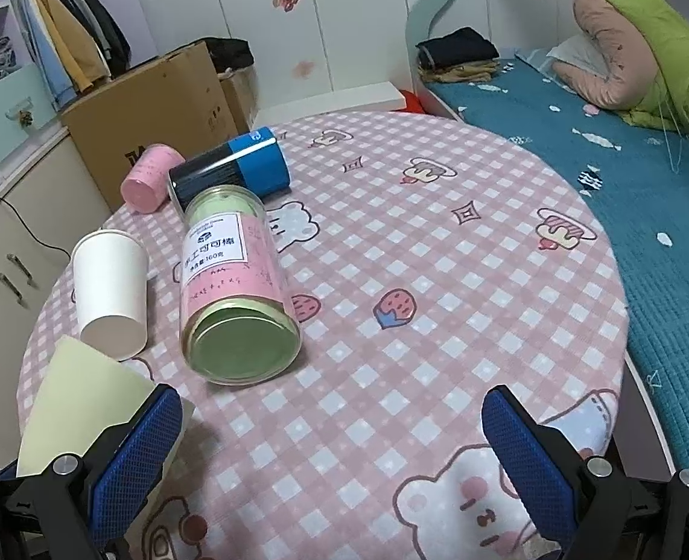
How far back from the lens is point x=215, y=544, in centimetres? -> 14.7 centimetres
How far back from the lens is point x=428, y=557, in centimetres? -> 13.1 centimetres
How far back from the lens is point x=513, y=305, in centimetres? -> 22.0 centimetres
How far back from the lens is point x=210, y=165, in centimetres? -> 31.8 centimetres
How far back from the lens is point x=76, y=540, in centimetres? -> 4.2 centimetres
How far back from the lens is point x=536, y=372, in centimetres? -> 18.6 centimetres
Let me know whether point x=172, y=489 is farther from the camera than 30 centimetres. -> no
